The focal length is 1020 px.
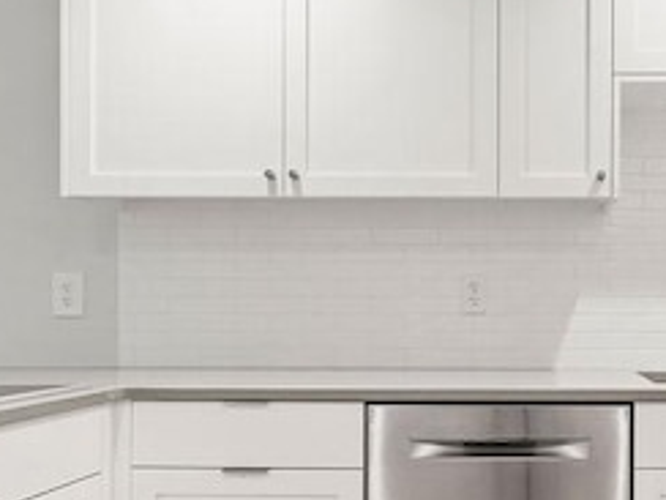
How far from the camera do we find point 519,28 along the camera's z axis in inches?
104

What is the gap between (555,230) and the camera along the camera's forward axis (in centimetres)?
291

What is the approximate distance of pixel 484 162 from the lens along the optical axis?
2.65m

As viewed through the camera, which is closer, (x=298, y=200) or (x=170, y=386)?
(x=170, y=386)

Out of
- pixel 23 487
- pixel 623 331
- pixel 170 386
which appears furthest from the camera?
pixel 623 331

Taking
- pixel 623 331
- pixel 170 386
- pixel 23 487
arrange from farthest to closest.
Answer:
1. pixel 623 331
2. pixel 170 386
3. pixel 23 487

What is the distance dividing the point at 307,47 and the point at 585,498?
1.36 metres

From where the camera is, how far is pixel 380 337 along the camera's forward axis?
298cm

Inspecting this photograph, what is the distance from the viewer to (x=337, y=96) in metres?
2.73

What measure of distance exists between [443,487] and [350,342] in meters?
0.79

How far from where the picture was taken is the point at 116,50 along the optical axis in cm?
285

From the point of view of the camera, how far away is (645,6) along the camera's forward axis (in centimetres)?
259

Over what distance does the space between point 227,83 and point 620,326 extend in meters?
1.27

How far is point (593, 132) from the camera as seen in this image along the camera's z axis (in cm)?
260

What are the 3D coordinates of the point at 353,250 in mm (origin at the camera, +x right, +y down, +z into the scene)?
(67, 2, 3013)

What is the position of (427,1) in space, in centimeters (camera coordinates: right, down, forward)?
(25, -64, 271)

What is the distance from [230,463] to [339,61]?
1.07m

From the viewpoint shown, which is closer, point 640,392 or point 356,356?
point 640,392

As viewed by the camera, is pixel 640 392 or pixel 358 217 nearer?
pixel 640 392

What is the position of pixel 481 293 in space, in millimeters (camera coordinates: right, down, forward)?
(431, 125, 2928)

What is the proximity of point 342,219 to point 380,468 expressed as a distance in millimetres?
917

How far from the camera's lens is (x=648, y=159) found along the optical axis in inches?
113

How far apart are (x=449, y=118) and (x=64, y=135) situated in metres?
1.00
